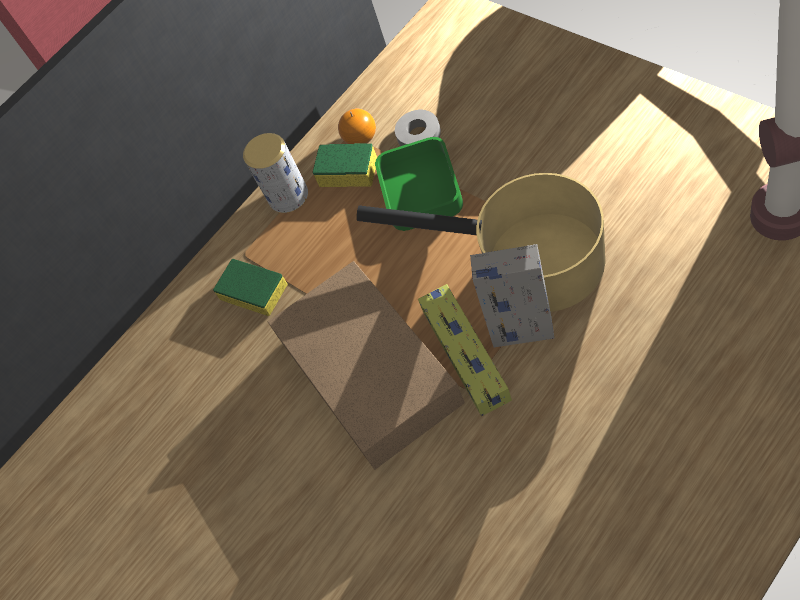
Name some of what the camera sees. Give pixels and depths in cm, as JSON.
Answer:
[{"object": "box", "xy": [367, 364], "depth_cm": 132.7}]

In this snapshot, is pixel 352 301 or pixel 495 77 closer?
pixel 352 301

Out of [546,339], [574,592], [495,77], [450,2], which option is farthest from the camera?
[450,2]

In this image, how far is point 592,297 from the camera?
1375mm

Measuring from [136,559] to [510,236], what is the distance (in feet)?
2.238

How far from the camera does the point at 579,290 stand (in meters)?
1.349

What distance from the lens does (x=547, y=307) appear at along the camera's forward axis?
1283mm

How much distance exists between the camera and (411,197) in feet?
5.010

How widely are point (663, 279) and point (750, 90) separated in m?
1.462

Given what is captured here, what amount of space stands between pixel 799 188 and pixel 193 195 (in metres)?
1.051

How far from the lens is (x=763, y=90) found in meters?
2.604

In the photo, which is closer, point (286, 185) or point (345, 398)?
point (345, 398)

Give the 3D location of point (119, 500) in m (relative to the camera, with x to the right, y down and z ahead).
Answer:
(-0.387, 0.277, 1.380)

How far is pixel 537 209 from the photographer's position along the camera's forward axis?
1446 millimetres

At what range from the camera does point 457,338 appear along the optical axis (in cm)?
134.3

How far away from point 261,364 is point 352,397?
19.5 cm

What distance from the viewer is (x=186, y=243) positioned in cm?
188.2

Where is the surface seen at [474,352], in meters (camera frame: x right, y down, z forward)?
(0.099, 0.070, 1.327)
